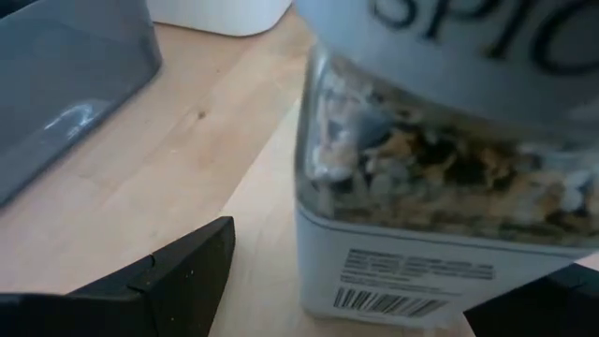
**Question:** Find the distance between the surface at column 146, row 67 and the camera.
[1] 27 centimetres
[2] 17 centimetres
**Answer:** 2

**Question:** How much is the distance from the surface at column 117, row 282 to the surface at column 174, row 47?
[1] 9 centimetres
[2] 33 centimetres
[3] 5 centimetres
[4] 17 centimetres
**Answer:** 4

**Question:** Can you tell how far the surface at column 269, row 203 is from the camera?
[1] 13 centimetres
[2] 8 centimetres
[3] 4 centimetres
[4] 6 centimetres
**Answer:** 1

